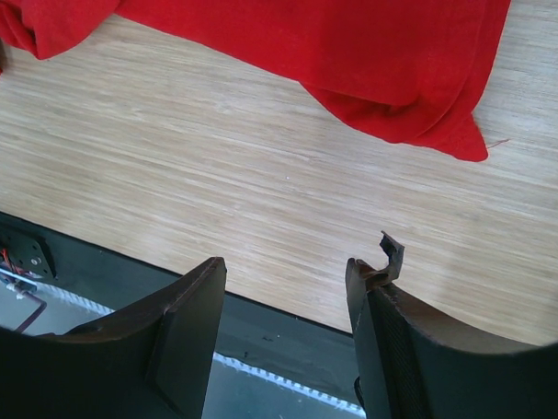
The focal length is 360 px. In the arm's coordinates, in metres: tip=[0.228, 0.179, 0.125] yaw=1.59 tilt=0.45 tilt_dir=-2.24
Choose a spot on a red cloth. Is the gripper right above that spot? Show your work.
Red cloth: pixel (401, 68)
Where the gripper would land: (347, 157)
Gap right in the image ≈ 0.027 m
Gap up in the image ≈ 0.063 m
Image right, in the arm's axes = (cos(yaw), sin(yaw)) = (cos(1.59), sin(1.59)) = (-0.019, 1.000)
Image up, in the arm's axes = (-sin(yaw), cos(yaw)) = (-1.000, -0.019)
Move = gap right · image right + gap up · image up = 0.027 · (-0.019, 1.000) + 0.063 · (-1.000, -0.019) = (-0.064, 0.026) m
New position = tip + move = (0.228, 0.179) + (-0.064, 0.026) = (0.164, 0.205) m
Distance to move = √((-0.064)² + 0.026²) = 0.069 m
Lined up (within 0.02 m)? 0.069 ≥ 0.02, so no
